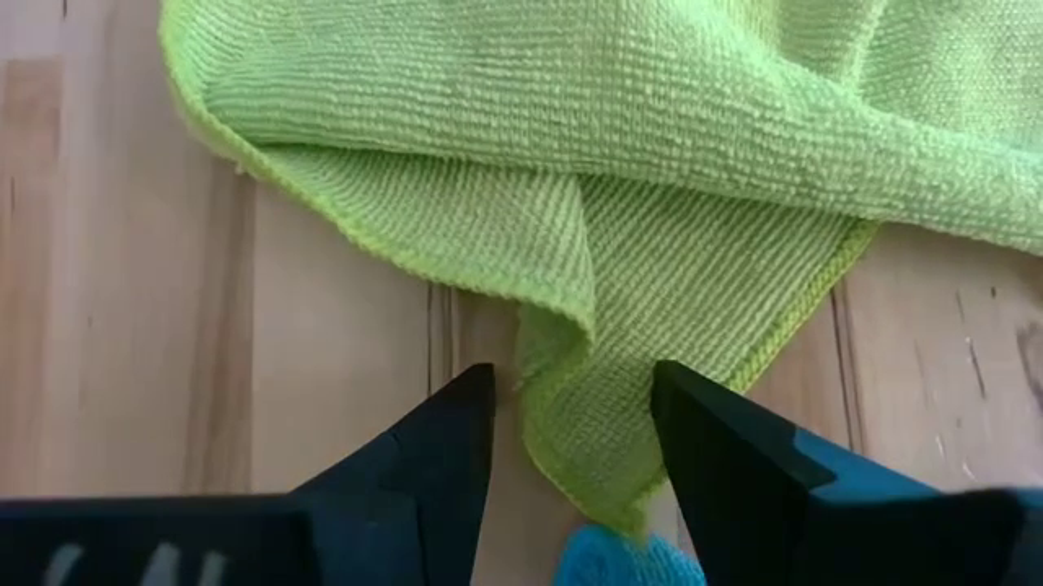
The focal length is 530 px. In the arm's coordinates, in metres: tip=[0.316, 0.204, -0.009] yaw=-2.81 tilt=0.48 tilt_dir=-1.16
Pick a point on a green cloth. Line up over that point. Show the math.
Green cloth: pixel (595, 391)
Going straight down, the gripper lands at: (580, 384)
Gap right in the picture ≈ 0.002 m
Gap up in the picture ≈ -0.001 m
Picture right, in the arm's axes = (cos(yaw), sin(yaw)) = (cos(-2.81), sin(-2.81)) = (-0.946, -0.326)
Picture up, in the arm's axes = (-sin(yaw), cos(yaw)) = (0.326, -0.946)
Move = gap right × picture right + gap up × picture up = 0.002 × (-0.946, -0.326) + (-0.001) × (0.326, -0.946) = (-0.002, 0.000) m
New position = tip + move = (0.316, 0.204) + (-0.002, 0.000) = (0.314, 0.204) m
Distance to move = √((-0.002)² + 0.000²) = 0.002 m
Already lined up (within 0.02 m)? 0.002 < 0.02, so yes
